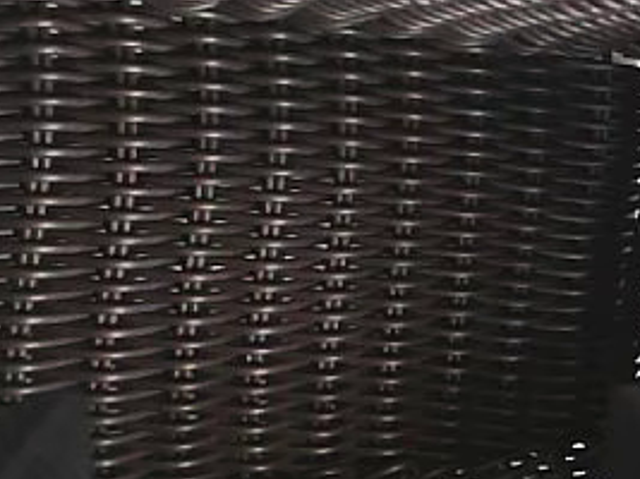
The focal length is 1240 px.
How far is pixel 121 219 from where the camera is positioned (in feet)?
0.989

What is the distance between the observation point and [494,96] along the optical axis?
1.144 ft

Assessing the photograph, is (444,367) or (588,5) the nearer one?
(588,5)

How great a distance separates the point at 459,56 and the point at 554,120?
4.2cm

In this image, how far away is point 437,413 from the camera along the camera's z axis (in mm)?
367

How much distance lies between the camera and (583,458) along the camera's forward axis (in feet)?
1.294

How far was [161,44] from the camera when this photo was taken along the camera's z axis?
29.6 cm

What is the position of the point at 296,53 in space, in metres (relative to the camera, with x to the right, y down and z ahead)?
(-0.006, -0.048, 0.315)

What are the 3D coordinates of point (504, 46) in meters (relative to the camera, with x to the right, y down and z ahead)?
(0.051, -0.053, 0.338)

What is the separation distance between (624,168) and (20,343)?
189 mm

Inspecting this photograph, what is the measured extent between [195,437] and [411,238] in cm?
8.0

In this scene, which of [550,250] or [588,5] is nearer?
[588,5]

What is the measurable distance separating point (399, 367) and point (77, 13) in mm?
138

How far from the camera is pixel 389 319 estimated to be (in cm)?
35.1

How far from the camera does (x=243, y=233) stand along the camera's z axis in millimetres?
319

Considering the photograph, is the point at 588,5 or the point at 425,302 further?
the point at 425,302

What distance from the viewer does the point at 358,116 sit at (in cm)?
32.6

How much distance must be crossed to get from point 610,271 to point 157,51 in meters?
0.168

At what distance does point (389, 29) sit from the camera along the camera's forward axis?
1.050 ft

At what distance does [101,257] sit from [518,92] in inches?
5.08

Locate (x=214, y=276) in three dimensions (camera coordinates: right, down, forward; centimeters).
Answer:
(-2.7, 0.9, 32.0)
